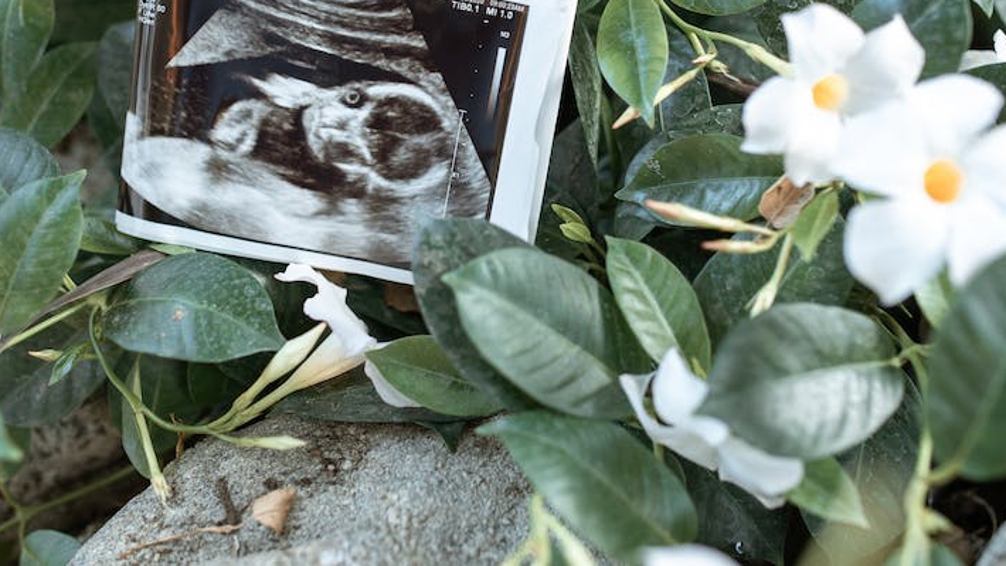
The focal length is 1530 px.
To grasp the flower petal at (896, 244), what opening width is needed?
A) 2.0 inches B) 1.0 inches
B
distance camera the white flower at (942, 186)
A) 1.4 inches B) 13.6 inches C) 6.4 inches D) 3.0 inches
B
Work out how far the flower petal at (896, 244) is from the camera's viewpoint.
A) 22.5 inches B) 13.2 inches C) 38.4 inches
B
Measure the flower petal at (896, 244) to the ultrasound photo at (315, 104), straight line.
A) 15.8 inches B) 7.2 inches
B
